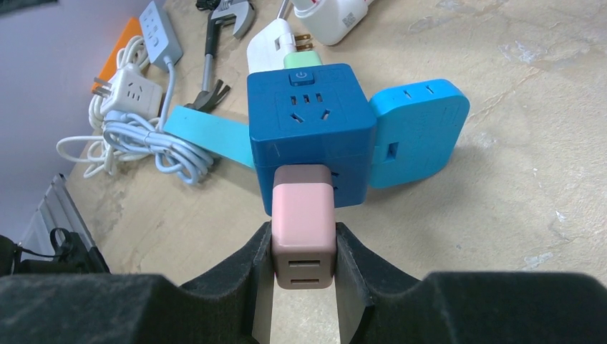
The camera is separated from the spot at pixel [6, 206] by 55.6 cm.
Relative to the camera, the spot at pixel [346, 186] sits at a depth of 15.9 cm.
The distance between the lens and the spot at pixel [394, 34] is 25.9 cm.
The camera is separated from the spot at pixel [81, 132] by 59.0 cm.
As the crow flies, the spot at pixel [346, 186] to the spot at pixel [268, 240] is 5.8 cm.
In camera coordinates, the spot at pixel [268, 240] has a depth of 11.6 cm.
